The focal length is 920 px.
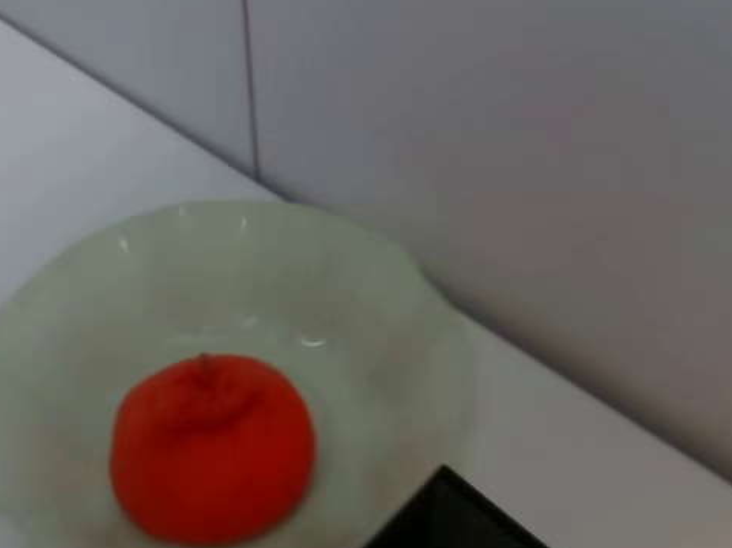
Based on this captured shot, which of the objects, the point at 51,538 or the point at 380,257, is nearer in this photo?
the point at 51,538

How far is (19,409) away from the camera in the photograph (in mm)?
406

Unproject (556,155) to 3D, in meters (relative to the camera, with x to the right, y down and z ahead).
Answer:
(0.083, -0.052, 0.401)

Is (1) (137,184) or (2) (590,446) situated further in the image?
(1) (137,184)

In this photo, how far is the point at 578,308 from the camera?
0.449 m

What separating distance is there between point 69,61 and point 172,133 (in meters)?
0.120

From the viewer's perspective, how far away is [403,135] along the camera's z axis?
461 millimetres

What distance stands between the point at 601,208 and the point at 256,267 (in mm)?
179

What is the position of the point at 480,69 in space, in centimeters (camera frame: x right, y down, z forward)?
(5.0, -8.9, 40.2)

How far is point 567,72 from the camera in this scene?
37.1 cm

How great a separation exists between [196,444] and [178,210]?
13.8 centimetres

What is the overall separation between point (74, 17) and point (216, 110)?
13.6 centimetres

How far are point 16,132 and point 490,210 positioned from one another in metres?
0.327

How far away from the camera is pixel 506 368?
1.569 feet

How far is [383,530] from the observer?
29.7 centimetres

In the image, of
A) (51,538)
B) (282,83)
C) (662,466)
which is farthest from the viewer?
(282,83)

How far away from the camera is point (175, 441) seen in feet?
1.253

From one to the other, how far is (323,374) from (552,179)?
0.150 metres

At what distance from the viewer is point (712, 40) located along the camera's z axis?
1.057 ft

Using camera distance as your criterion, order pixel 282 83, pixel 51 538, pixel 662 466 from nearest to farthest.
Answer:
1. pixel 51 538
2. pixel 662 466
3. pixel 282 83

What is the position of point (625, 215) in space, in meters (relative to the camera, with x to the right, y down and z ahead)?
(0.111, -0.025, 0.395)

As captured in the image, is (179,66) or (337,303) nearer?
(337,303)

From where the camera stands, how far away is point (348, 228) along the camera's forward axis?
0.471 meters
